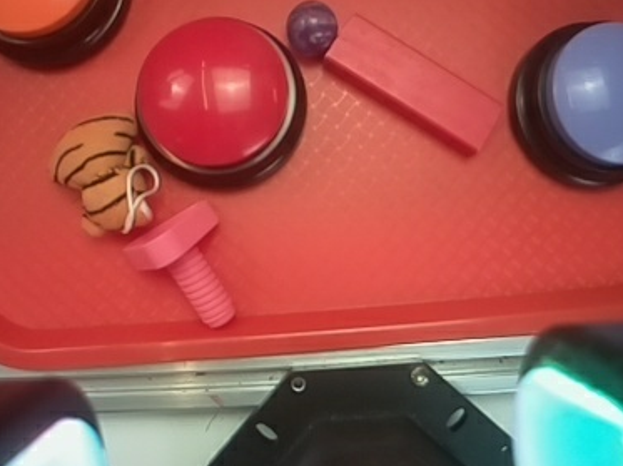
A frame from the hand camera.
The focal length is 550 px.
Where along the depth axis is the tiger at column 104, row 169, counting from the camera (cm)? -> Maybe 25.7 centimeters.
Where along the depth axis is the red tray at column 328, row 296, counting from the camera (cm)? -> Maybe 28.4 centimeters.
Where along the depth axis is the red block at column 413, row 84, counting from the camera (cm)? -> Maybe 27.6 centimeters.
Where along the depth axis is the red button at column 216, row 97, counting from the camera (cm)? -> Maybe 25.1 centimeters.
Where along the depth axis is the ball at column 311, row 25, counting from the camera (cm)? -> Maybe 26.6 centimeters.
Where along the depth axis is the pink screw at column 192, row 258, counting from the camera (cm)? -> Maybe 26.8 centimeters.
